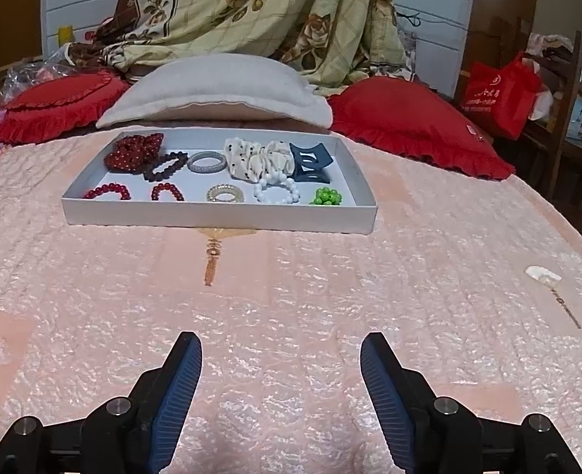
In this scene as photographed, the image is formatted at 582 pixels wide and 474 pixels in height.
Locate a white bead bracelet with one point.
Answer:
[277,193]

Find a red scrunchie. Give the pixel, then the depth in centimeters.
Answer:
[134, 152], 41.0 centimeters

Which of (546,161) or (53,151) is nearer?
(53,151)

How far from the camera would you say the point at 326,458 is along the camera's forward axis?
0.534 ft

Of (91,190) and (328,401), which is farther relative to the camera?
(91,190)

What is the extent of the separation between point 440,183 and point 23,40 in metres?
1.634

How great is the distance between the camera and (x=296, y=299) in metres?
0.264

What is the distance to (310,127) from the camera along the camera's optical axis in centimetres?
58.3

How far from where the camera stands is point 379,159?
1.722 feet

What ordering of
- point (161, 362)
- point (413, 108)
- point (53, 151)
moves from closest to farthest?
point (161, 362) → point (53, 151) → point (413, 108)

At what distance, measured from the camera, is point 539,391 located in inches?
7.87

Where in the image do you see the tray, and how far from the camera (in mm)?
(218,216), 325 mm

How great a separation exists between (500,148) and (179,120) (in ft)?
3.627

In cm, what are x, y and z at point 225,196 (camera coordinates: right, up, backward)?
(-7.4, 4.6, -37.7)

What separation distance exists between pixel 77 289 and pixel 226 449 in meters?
0.182

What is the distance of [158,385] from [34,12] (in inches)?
64.37

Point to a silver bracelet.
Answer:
[207,163]

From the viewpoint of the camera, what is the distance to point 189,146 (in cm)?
48.4

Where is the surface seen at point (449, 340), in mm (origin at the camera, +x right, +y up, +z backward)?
(129, -82, -242)

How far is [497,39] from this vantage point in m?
1.054

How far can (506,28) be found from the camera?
1.003 metres

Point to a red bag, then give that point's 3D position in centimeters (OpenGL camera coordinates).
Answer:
(499, 91), at (76.6, 54.1, -97.8)
